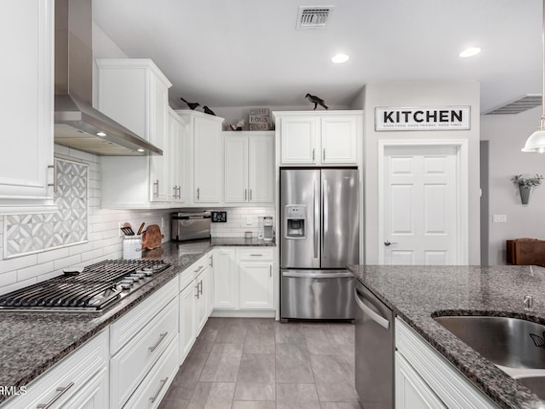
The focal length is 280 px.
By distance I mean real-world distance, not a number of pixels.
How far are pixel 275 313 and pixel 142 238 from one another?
5.98 ft

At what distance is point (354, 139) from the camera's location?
3.41 metres

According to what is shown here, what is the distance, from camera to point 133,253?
7.67 ft

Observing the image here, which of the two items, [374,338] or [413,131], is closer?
[374,338]

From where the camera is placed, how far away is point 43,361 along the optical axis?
821 mm

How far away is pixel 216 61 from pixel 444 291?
2654 mm

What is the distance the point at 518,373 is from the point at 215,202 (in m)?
3.15

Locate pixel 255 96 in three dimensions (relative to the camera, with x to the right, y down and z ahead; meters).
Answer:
(-0.23, -1.40, 3.64)

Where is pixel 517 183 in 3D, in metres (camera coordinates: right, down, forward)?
(3.94, -0.34, 4.64)

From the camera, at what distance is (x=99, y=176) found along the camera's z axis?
86.0 inches

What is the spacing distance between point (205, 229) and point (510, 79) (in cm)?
398

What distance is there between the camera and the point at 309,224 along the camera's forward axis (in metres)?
3.32

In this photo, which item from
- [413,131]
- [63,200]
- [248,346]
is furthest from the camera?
[413,131]

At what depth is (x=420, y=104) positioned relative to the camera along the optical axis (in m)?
3.28

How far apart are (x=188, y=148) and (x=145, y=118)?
118 centimetres

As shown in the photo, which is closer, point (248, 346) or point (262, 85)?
point (248, 346)

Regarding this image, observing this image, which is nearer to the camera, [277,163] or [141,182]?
[141,182]

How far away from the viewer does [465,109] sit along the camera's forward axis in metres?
3.25

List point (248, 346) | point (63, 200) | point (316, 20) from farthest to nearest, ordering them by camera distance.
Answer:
point (248, 346)
point (316, 20)
point (63, 200)

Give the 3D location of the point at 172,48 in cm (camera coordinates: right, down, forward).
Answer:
(-89, -139, 249)

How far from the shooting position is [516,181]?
182 inches

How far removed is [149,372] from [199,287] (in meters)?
1.13

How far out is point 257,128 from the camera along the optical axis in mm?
3843
